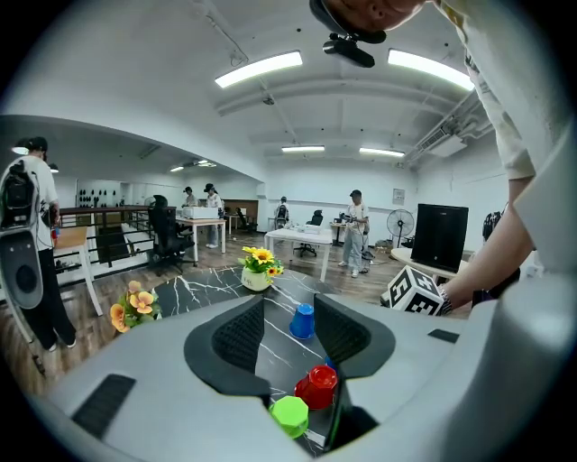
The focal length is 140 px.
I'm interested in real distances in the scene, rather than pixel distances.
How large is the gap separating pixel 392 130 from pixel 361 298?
4469 mm

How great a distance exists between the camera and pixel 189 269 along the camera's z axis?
6.620ft

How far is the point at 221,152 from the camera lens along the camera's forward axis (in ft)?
10.494

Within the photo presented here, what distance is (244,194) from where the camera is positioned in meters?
5.678

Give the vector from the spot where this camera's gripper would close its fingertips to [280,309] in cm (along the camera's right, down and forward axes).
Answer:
(-3.5, 22.5, 31.9)

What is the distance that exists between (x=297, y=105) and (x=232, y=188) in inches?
169.29

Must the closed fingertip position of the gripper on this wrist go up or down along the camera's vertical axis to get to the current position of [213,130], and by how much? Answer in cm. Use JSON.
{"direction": "up", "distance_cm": 256.4}

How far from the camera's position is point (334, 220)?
4700 millimetres

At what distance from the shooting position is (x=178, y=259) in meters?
1.988

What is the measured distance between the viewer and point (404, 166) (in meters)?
4.026

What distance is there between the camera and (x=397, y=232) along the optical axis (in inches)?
141.71

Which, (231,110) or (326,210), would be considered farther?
(326,210)

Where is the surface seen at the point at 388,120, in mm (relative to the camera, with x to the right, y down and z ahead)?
(2611, -2861, 2529)

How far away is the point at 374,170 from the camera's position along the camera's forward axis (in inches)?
172.65

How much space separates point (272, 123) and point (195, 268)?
4.209 meters

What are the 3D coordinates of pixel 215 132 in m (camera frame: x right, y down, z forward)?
(-1.886, -2.516, 2.848)

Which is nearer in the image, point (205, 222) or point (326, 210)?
point (205, 222)

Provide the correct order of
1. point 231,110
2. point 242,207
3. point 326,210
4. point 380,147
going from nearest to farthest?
point 231,110, point 380,147, point 326,210, point 242,207

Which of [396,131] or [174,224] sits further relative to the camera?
[396,131]

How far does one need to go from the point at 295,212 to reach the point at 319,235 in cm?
353.2

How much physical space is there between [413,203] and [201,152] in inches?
275.84

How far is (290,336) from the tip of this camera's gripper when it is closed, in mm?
320

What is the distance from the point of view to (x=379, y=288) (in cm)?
198.0

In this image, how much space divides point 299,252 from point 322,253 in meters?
0.676

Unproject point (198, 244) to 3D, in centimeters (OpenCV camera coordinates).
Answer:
(-248.7, 44.0, 336.5)

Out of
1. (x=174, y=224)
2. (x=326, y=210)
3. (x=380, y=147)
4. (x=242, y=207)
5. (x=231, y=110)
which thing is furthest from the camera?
(x=242, y=207)

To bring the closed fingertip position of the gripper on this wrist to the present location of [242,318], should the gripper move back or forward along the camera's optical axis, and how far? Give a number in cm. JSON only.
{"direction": "back", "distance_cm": 4.1}
